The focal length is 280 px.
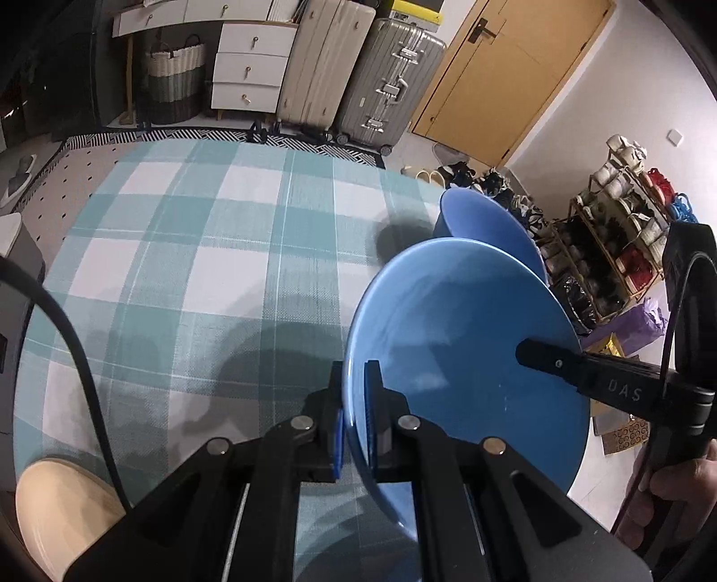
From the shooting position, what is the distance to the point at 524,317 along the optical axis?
0.169 metres

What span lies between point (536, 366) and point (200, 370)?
0.254m

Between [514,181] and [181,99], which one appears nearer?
[181,99]

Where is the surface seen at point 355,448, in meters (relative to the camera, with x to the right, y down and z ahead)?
(0.000, 0.052, 0.084)

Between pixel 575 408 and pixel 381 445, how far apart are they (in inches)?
5.94

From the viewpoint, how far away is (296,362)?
229 mm

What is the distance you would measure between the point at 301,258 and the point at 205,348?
0.441 ft

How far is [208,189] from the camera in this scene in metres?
0.288

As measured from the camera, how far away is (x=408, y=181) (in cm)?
43.7

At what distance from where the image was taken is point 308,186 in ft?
1.137

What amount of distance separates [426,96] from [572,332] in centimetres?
192.7

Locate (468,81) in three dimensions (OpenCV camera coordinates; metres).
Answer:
(0.753, -1.457, 1.314)

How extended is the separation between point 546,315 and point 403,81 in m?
1.302

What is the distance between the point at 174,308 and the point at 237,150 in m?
0.265

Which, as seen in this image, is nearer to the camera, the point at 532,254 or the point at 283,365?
the point at 283,365

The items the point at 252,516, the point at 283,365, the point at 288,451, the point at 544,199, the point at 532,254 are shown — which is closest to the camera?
the point at 252,516

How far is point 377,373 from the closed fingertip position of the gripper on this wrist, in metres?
0.022

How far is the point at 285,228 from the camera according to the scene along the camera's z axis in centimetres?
29.6

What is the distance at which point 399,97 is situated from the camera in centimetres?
104.9

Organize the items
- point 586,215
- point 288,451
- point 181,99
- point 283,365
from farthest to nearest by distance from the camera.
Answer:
point 586,215 → point 181,99 → point 283,365 → point 288,451

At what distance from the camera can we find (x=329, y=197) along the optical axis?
1.142 ft

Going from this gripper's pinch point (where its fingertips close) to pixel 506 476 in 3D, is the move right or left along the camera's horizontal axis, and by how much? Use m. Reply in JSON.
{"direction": "right", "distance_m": 0.040}

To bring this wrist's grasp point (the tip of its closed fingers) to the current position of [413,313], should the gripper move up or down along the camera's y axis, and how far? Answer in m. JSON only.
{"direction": "up", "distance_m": 0.025}

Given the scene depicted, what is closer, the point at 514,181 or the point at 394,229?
the point at 394,229

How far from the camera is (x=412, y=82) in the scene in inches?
38.50

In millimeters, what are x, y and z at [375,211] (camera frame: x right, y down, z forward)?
(26, -117, 362)

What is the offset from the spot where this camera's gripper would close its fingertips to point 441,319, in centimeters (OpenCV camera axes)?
(6.0, -2.0, 5.8)
